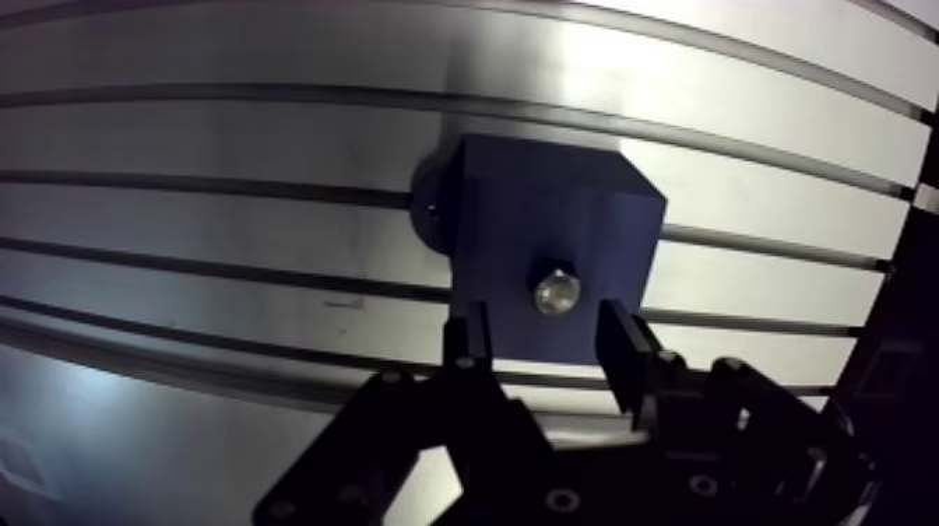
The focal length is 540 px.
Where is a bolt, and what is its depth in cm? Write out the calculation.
Position in the image: (559, 287)
Opposite edges: (540, 311), (575, 275)
Size in pixels = √((575 − 540)² + (311 − 275)²) = 50 px
Real size ≈ 1.8 cm
Depth = focal length × real size ÷ size in pixels = 540 × 1.8 ÷ 50 = 19.4 cm
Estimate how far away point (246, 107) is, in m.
0.239
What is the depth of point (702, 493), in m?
0.078
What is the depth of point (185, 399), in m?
0.310
